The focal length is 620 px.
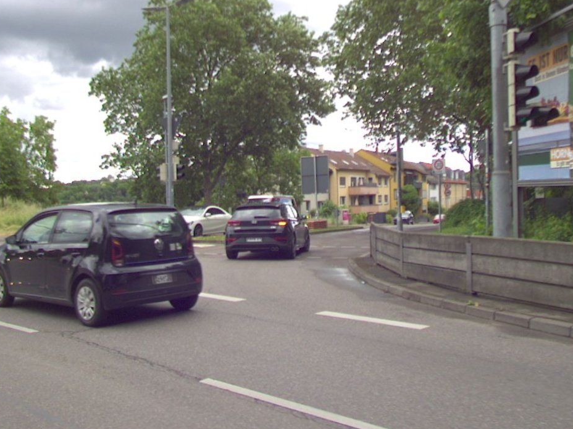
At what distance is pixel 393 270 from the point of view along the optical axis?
11.2 metres

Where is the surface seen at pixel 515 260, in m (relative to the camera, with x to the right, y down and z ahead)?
(2.84, 0.55, 7.83)

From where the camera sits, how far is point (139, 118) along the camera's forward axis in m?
41.6

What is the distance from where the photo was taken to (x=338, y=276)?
11643 mm

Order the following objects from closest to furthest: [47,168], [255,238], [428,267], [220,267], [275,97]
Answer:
1. [220,267]
2. [428,267]
3. [255,238]
4. [275,97]
5. [47,168]

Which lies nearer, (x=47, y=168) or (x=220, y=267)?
(x=220, y=267)

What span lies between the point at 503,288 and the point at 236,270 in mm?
3443

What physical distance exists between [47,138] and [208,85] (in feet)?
50.1

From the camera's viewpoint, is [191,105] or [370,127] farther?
[191,105]

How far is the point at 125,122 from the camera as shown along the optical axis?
45.6 m

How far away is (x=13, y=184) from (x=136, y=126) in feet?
38.6

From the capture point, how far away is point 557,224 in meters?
11.2

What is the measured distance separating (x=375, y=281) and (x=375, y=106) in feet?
82.8

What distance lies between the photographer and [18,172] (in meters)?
36.1

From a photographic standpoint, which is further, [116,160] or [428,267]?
[116,160]

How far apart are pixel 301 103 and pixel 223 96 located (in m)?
7.61

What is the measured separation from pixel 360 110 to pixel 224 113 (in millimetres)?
9224

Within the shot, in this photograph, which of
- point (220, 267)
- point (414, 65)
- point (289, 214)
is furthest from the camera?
point (414, 65)

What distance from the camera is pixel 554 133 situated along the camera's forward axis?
11376mm

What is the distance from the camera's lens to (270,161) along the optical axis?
162ft

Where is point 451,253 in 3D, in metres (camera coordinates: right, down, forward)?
(2.38, 0.55, 9.10)

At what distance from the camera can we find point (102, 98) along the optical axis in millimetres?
46021

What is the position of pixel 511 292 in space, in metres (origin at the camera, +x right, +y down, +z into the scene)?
(2.80, 0.95, 7.89)
